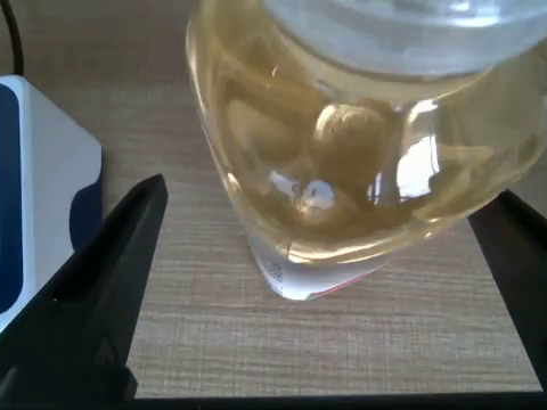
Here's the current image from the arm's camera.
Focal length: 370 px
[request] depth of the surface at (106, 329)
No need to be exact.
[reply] Along the camera's viewing axis, the surface at (106, 329) is 8 centimeters out.
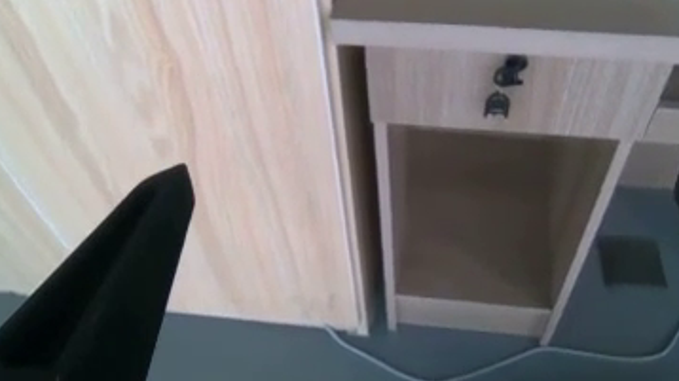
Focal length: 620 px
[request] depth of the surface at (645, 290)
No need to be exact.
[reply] Along the camera's viewing axis, the surface at (645, 290) is 117 centimeters out.
